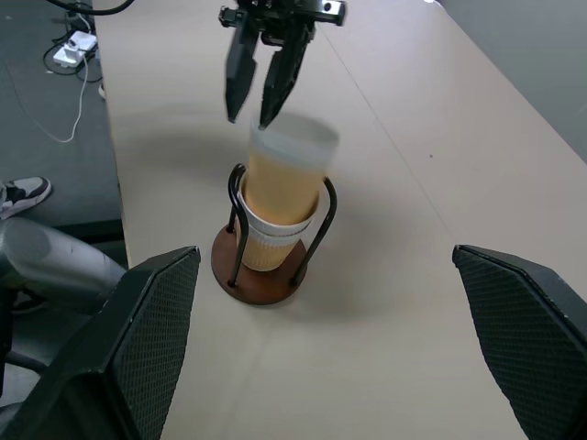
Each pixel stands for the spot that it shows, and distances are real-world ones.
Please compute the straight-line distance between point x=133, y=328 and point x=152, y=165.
387 millimetres
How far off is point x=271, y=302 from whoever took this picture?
359 millimetres
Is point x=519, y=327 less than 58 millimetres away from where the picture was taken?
no
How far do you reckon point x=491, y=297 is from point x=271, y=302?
288 millimetres
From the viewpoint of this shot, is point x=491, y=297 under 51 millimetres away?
no
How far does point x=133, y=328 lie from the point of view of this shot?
63 millimetres
